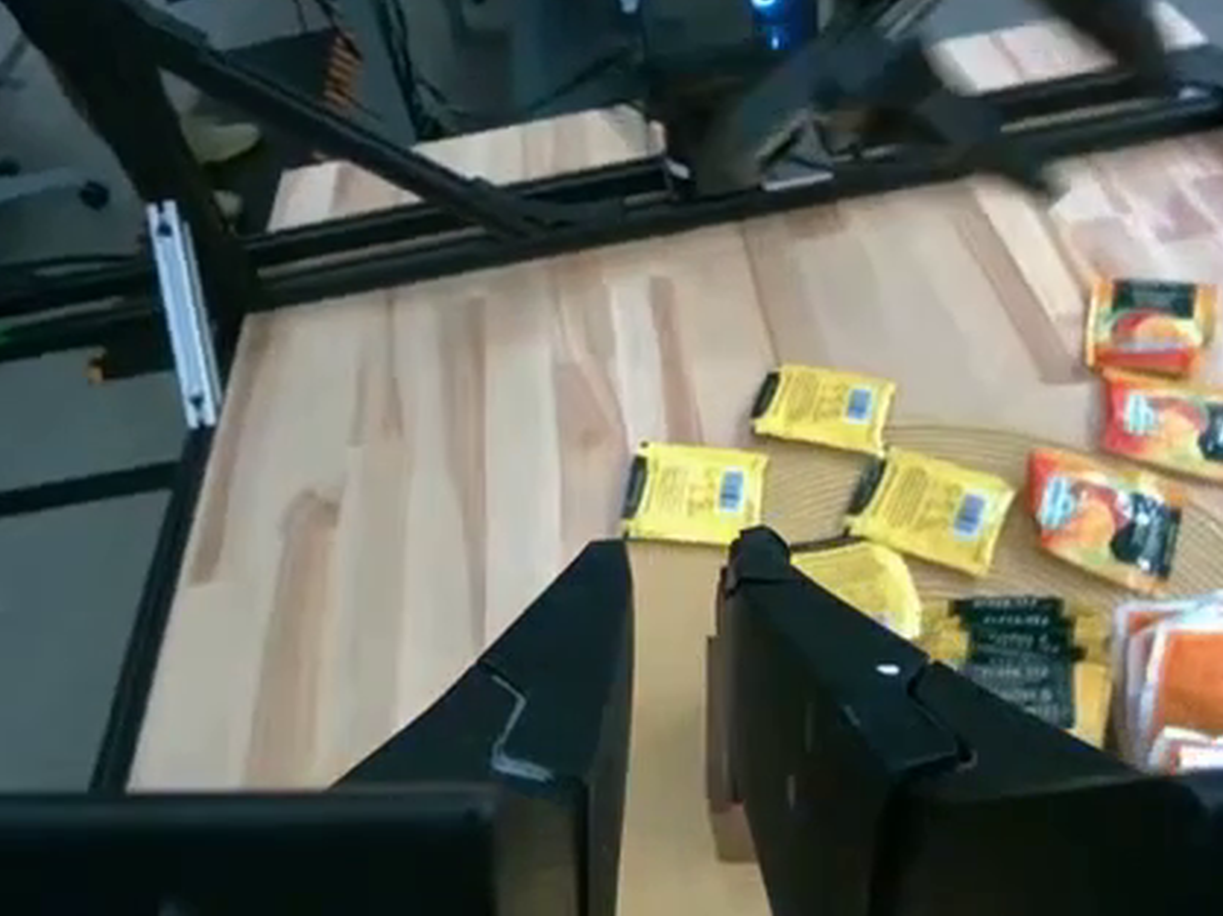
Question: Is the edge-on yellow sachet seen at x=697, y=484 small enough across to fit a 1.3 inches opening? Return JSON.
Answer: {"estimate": false}

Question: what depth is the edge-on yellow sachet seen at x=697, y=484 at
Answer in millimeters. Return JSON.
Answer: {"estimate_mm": 530}

